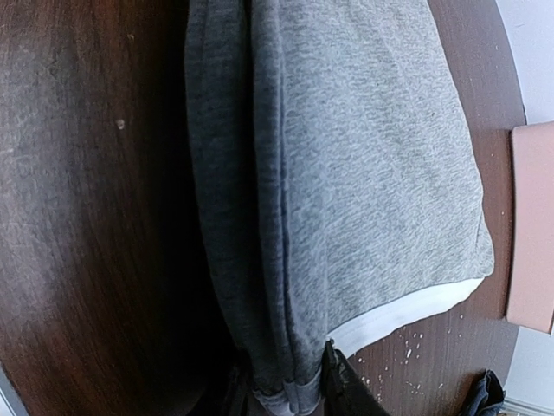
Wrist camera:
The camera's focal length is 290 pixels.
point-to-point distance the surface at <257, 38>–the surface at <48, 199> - 7 centimeters
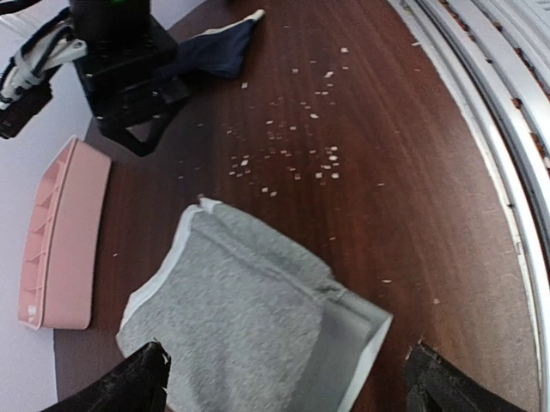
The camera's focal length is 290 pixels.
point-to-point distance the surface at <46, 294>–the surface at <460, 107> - 48 centimeters
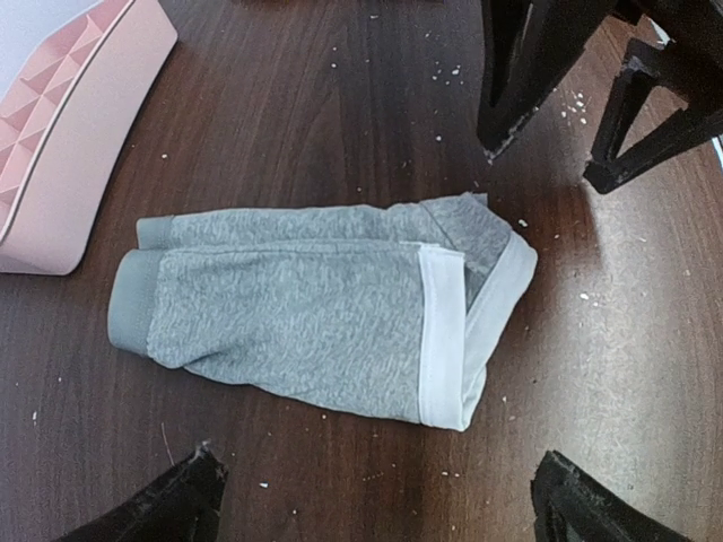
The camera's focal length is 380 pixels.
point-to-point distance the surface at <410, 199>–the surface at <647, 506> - 21 centimeters
